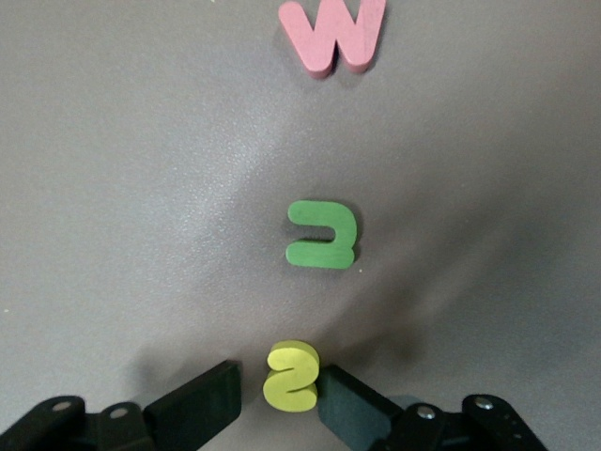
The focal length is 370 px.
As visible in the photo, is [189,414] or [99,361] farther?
[99,361]

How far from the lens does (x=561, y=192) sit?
127 millimetres

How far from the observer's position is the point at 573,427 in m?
0.135

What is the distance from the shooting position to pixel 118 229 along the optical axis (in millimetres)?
137

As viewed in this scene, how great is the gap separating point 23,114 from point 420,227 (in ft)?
0.501

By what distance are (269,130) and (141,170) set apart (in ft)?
0.164

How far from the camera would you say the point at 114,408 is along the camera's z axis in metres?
0.108

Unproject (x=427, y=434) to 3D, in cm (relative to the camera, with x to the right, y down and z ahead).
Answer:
(3.3, 5.5, 9.7)

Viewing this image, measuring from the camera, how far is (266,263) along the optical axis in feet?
0.443

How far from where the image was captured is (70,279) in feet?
0.459

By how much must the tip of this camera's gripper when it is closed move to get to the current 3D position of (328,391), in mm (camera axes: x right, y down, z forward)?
(19, -5, -36)

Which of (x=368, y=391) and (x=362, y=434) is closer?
(x=362, y=434)

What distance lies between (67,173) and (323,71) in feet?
0.335

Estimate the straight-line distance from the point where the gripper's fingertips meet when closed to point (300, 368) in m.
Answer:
0.036

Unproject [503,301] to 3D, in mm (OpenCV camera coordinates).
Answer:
(73, 26, 132)

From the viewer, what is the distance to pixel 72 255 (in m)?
0.139

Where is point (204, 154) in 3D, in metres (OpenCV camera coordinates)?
(-0.036, -0.027, 0.133)

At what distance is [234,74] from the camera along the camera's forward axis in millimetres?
130

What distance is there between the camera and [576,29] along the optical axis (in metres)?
0.122

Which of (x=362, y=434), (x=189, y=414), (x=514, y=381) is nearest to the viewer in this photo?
(x=362, y=434)

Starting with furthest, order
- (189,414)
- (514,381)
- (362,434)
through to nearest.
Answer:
(514,381) → (189,414) → (362,434)

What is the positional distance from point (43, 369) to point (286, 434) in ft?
0.328

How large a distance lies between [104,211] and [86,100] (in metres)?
0.042

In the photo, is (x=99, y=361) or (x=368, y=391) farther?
(x=99, y=361)

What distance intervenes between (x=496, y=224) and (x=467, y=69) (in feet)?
0.180

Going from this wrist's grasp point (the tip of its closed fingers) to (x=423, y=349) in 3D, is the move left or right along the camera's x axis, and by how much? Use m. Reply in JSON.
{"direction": "right", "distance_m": 0.055}
